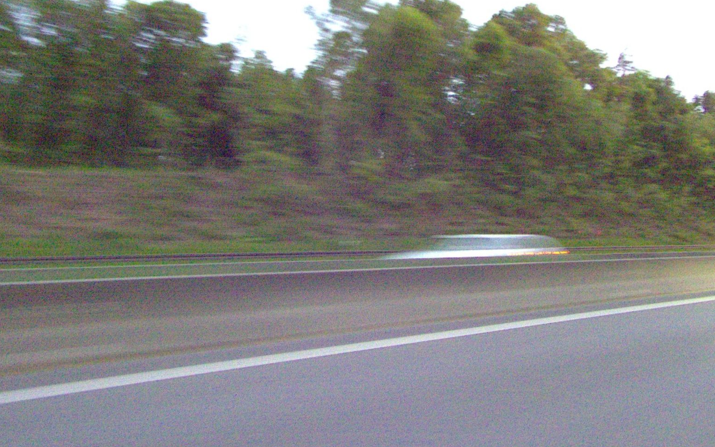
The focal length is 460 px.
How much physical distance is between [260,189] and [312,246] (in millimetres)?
7505

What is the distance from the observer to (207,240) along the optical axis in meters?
28.3

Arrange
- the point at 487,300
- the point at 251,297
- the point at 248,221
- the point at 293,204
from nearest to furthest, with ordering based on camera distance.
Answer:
the point at 251,297
the point at 487,300
the point at 248,221
the point at 293,204

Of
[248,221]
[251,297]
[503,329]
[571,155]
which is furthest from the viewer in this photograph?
[571,155]

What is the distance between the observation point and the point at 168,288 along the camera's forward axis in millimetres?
5216

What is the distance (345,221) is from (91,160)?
42.0 metres

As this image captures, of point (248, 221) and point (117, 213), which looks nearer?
point (117, 213)

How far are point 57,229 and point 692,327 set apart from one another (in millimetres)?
28532

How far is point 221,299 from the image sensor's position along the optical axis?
5.49m

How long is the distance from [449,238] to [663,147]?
166ft

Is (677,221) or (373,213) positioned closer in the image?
(373,213)

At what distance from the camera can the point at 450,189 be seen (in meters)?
47.8

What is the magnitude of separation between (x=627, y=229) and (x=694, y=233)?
13475 mm

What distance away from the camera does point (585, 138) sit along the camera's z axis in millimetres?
61231

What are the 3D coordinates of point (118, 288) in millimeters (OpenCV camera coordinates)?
(-2596, 685, 4952)

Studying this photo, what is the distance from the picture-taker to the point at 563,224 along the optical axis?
162 ft

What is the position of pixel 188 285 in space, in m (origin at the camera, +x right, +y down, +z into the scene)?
(-1.97, 0.69, 5.31)

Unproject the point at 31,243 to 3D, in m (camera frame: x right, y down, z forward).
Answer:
(-16.32, 0.99, 22.80)

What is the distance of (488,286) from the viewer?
7.82 m

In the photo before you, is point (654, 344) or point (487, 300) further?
point (487, 300)

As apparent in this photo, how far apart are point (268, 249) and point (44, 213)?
12988mm

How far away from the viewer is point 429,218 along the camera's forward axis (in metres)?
40.0

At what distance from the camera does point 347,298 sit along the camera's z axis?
20.9ft
